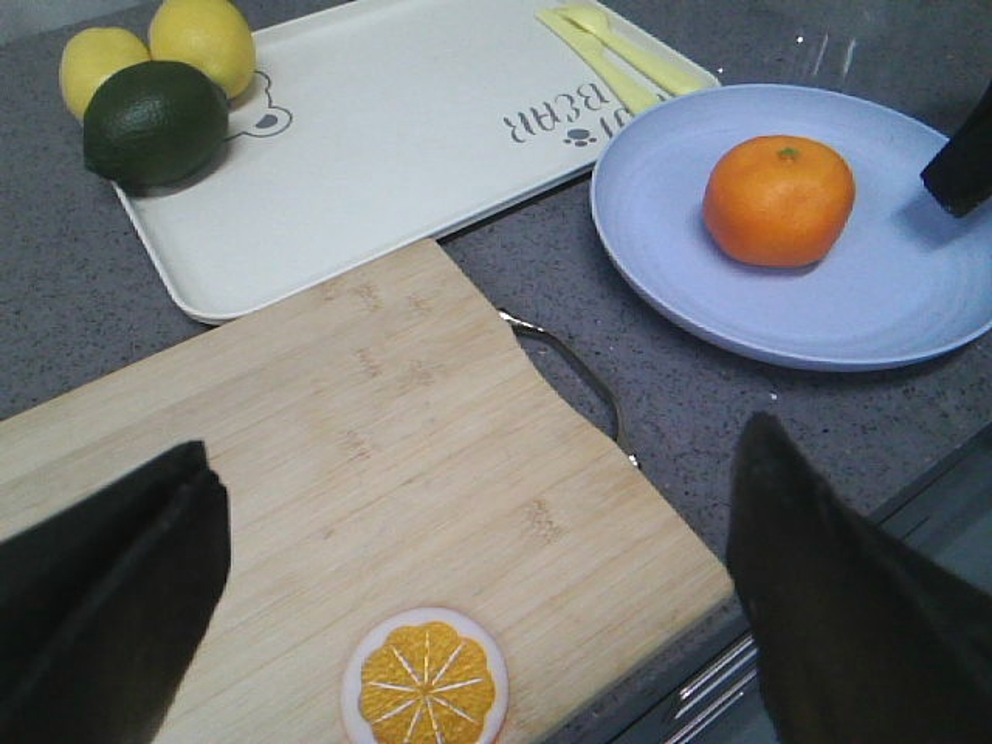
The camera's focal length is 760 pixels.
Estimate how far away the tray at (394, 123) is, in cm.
53.1
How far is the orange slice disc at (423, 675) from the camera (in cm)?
26.9
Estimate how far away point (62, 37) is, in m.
0.60
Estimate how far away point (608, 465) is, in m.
0.33
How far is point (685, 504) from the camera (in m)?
0.33
